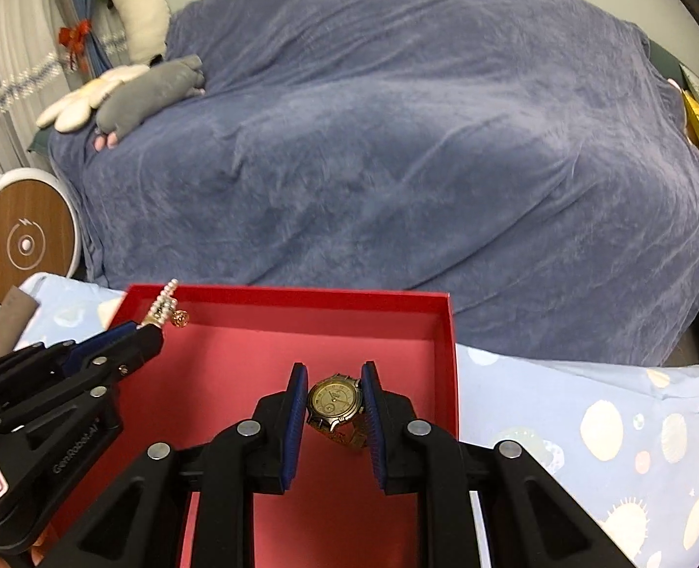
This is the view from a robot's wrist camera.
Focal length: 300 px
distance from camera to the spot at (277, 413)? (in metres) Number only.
0.08
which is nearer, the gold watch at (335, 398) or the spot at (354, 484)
gold watch at (335, 398)
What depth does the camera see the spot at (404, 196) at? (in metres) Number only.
0.54
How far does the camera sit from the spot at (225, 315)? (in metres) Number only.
0.21
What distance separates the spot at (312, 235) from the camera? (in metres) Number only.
0.64
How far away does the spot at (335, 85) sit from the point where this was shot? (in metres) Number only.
0.64
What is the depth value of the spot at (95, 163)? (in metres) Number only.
0.67
